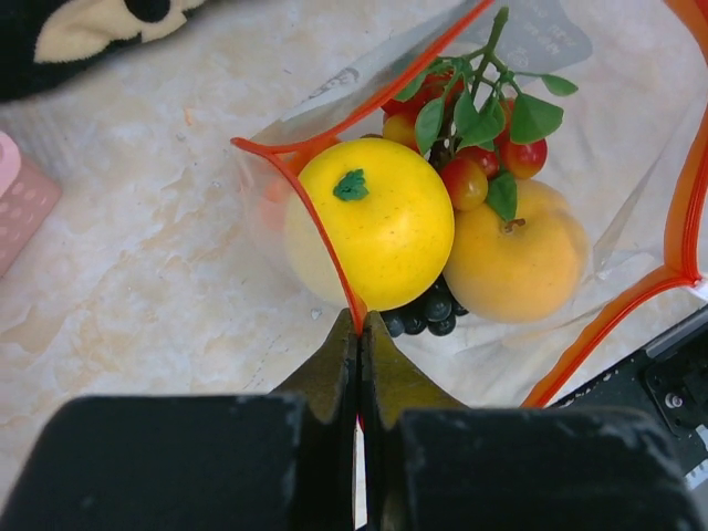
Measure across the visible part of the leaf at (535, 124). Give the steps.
Actual size ~ 1.8 cm
Edges: (531, 142), (541, 100)
Size in the image = sqrt((541 - 531)**2 + (142 - 100)**2) = 43 px
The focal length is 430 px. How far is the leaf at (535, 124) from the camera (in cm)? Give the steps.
Distance = focal length * actual size / size in the image = 430 * 1.8 / 43 = 18.0 cm
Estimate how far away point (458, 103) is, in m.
0.196
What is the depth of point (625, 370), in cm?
39.5
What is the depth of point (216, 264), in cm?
33.5
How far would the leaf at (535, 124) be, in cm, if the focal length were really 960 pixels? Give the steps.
Distance = focal length * actual size / size in the image = 960 * 1.8 / 43 = 40.2 cm
